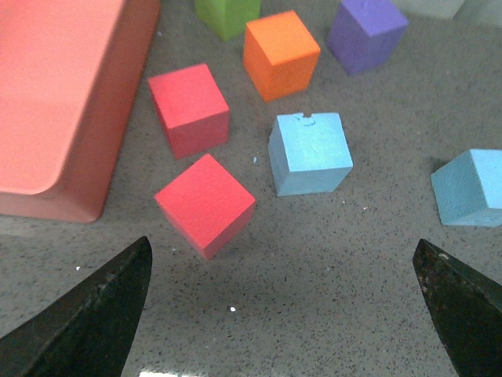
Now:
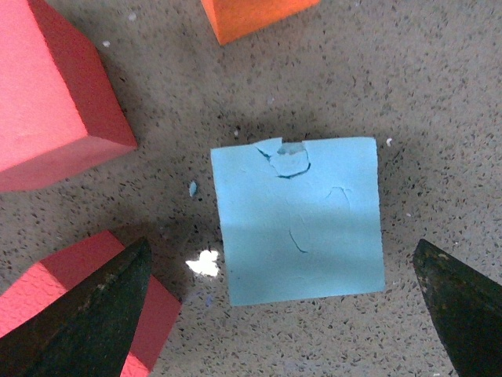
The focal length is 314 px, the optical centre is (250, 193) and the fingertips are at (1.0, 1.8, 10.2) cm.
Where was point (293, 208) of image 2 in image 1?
[310, 136]
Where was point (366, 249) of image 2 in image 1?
[341, 150]
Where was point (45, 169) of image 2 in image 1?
[199, 133]
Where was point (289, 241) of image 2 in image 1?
[310, 147]
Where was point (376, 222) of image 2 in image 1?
[344, 141]
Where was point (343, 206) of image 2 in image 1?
[330, 135]
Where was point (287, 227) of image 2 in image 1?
[309, 142]
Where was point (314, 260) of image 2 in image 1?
[321, 154]
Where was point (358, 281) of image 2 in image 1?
[340, 162]
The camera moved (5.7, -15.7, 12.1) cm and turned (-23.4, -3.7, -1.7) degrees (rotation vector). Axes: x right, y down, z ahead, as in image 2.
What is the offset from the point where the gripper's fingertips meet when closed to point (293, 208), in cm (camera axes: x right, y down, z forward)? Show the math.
Match in image 1: (310, 136)
Lens distortion: small
With the camera's turn undone = (310, 136) rotated by (23.4, 3.7, 1.7) degrees = (349, -16)
Parallax in y = -16 - 208 = -224 px
Pixels from centre = -16 - 193 = -209 px
Depth = (focal length * move down - pixels from centre * move ahead) / parallax = (314 * (-15.7) - (-209) * 12.1) / (-224) = (-4929.8 - (-2528.9)) / (-224) = -2400.9 / (-224) = 10.7 cm
Right of the camera = (x - centre x) * depth / focal length = (293 - 250) * 10.7 / 314 = 1.5 cm
Down from the camera = (y - centre y) * depth / focal length = (208 - 193) * 10.7 / 314 = 0.5 cm
From the fingertips = (right, down, depth) - fingertips = (1.5, 0.5, 10.7) - (1.0, 1.8, 10.2) = (0.5, -1.3, 0.5) cm
If I closed now, would that point be between the fingertips? maybe
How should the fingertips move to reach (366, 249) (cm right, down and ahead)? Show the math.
Match in image 1: (341, 150)
Lens distortion: small
With the camera's turn undone = (341, 150) rotated by (23.4, 3.7, 1.7) degrees = (384, 4)
Parallax in y = 4 - 249 = -245 px
Pixels from centre = 4 - 193 = -189 px
Depth = (focal length * move down - pixels from centre * move ahead) / parallax = (314 * (-15.7) - (-189) * 12.1) / (-245) = (-4929.8 - (-2286.9)) / (-245) = -2642.9 / (-245) = 10.8 cm
Right of the camera = (x - centre x) * depth / focal length = (366 - 250) * 10.8 / 314 = 4.0 cm
Down from the camera = (y - centre y) * depth / focal length = (249 - 193) * 10.8 / 314 = 1.9 cm
From the fingertips = (right, down, depth) - fingertips = (4.0, 1.9, 10.8) - (1.0, 1.8, 10.2) = (3.0, 0.1, 0.6) cm
If I closed now, would that point be between the fingertips? maybe
